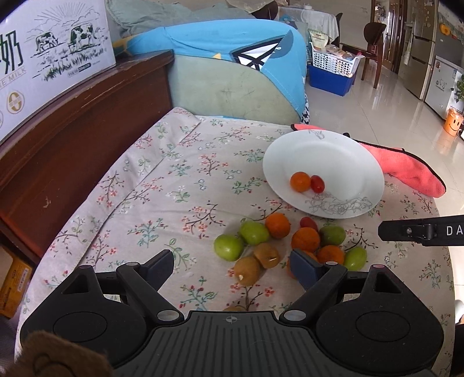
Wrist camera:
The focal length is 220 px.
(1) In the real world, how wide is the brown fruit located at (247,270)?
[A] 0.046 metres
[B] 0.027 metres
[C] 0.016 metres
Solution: B
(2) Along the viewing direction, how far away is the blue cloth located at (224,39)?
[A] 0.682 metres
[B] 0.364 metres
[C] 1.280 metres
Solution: B
